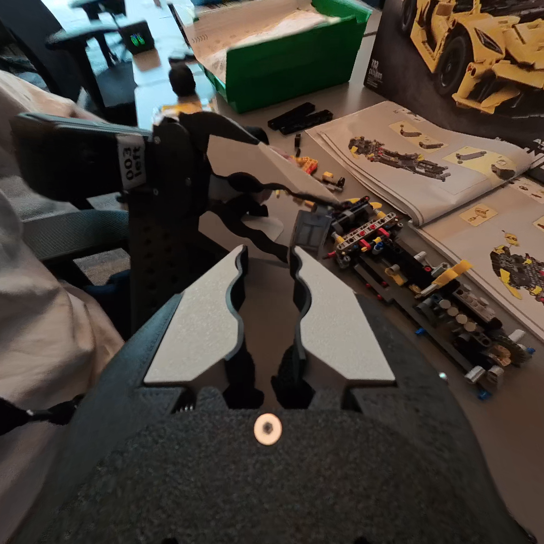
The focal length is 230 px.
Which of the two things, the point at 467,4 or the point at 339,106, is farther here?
the point at 339,106

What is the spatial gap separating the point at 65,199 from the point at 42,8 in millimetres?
1592

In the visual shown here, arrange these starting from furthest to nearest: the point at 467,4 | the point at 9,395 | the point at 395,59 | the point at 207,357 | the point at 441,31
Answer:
the point at 395,59 > the point at 441,31 > the point at 467,4 > the point at 9,395 > the point at 207,357

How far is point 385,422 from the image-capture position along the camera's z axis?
0.177 feet

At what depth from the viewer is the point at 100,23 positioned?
0.760m

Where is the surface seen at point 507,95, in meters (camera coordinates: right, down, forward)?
(0.316, -0.237, 0.306)

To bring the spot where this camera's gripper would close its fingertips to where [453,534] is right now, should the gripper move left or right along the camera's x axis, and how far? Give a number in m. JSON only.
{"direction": "right", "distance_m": 0.030}

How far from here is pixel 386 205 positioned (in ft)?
1.033

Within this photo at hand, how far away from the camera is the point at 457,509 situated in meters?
0.039

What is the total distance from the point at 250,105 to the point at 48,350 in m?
0.494

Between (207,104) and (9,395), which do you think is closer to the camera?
(9,395)

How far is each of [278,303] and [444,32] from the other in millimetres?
463

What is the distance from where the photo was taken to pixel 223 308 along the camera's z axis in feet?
0.285

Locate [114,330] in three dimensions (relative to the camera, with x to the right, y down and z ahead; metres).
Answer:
(-0.201, 0.075, 0.292)

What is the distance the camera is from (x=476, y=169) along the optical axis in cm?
30.6

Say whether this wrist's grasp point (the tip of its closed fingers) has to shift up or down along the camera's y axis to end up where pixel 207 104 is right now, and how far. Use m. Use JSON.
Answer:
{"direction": "up", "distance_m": 0.342}

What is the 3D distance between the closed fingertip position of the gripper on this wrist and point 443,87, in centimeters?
44.3

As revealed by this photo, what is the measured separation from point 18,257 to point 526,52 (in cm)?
60.6

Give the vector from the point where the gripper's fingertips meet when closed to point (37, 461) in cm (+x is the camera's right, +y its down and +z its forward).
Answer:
(-18.0, 16.1, 2.4)

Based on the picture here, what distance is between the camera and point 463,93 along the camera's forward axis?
1.130 feet

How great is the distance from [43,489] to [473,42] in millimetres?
549

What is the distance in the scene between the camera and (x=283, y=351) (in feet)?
0.742

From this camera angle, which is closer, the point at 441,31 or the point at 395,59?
the point at 441,31

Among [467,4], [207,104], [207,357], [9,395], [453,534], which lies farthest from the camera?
[207,104]

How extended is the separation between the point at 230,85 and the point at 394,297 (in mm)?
441

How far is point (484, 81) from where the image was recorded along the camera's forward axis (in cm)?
31.8

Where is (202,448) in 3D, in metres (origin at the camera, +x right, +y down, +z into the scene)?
(-0.014, 0.036, 0.047)
